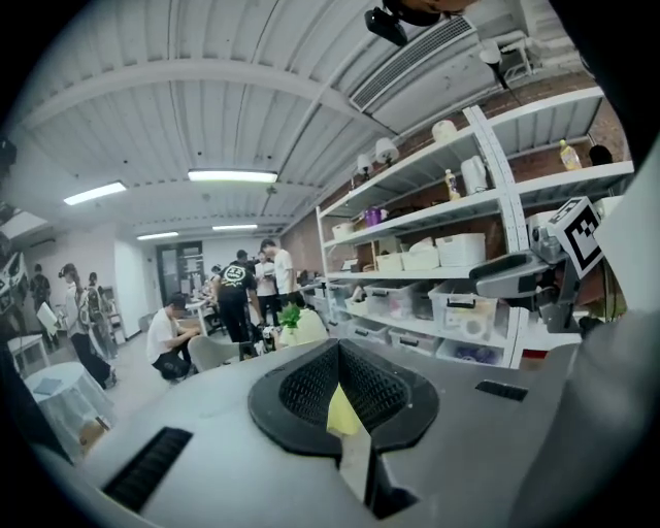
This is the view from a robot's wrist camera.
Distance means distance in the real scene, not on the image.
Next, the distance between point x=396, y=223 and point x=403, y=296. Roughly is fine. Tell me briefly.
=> About 2 ft.
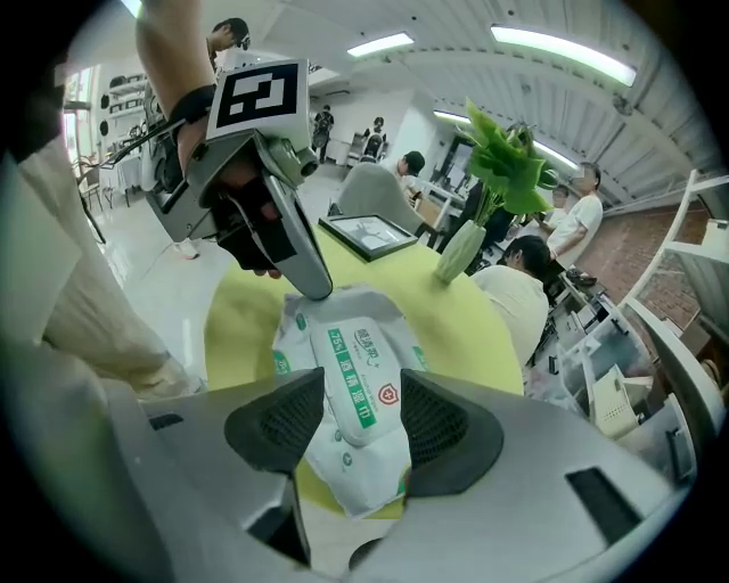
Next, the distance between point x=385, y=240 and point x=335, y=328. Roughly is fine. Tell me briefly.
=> About 1 ft.
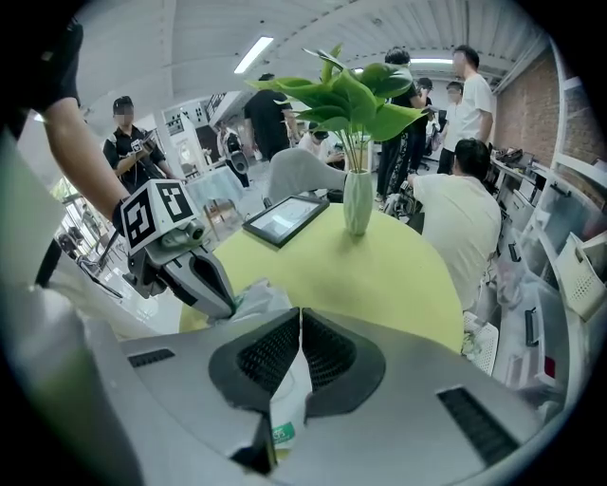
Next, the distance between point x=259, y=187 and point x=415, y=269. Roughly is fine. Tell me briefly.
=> About 10 ft.
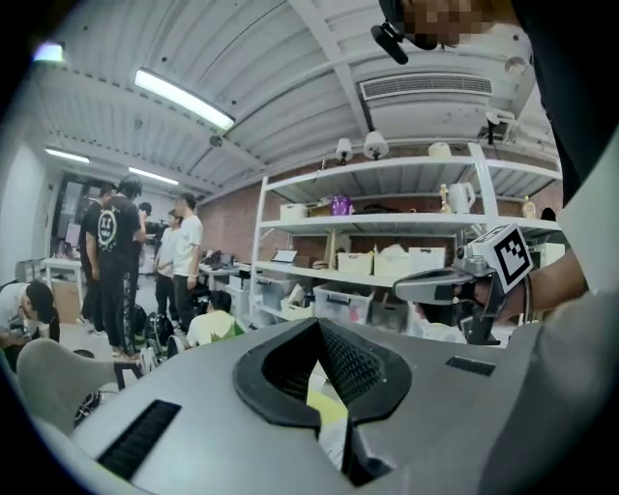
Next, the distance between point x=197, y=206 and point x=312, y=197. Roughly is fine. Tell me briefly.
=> About 16 ft.
